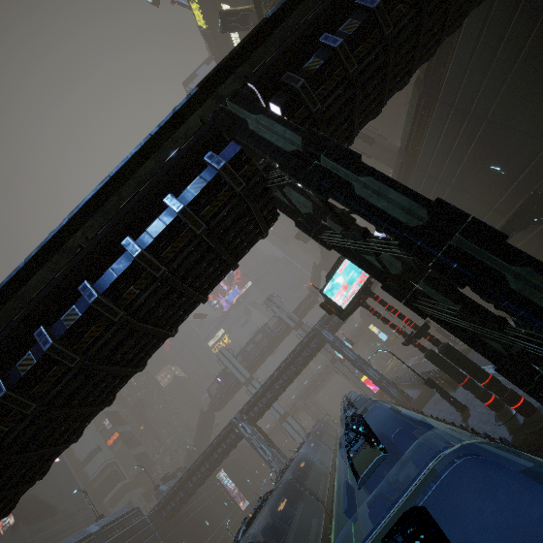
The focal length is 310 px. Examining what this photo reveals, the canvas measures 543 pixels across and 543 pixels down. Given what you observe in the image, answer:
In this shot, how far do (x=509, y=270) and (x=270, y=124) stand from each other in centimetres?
548

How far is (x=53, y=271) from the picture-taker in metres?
7.02

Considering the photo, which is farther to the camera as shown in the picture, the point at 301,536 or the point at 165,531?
the point at 165,531

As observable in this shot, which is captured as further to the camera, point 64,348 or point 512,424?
point 512,424

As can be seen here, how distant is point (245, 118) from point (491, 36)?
46.7ft

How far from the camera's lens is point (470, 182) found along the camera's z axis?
21704 mm

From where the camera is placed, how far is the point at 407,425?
32.8 ft

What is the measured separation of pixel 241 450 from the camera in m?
62.9

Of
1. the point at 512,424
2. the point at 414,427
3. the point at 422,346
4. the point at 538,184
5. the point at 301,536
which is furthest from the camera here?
the point at 538,184

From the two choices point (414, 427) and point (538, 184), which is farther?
point (538, 184)

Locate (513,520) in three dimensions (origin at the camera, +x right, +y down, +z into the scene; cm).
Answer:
(203, 209, 256)

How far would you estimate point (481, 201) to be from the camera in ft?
73.0

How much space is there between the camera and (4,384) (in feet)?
20.5

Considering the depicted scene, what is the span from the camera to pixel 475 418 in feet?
52.2

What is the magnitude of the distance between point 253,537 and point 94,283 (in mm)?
15137

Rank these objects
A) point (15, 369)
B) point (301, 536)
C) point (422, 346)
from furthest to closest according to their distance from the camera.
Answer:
point (301, 536) > point (422, 346) > point (15, 369)

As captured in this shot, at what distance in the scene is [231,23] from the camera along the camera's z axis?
28.4m

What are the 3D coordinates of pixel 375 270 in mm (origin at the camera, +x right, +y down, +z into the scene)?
(2701, -24, 8154)

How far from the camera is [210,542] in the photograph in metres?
34.1

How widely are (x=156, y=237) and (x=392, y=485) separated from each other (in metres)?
8.08

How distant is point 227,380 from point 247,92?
58.2m

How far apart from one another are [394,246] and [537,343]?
2.80m

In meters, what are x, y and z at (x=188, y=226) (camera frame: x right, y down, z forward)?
(-1.91, -1.02, 7.12)
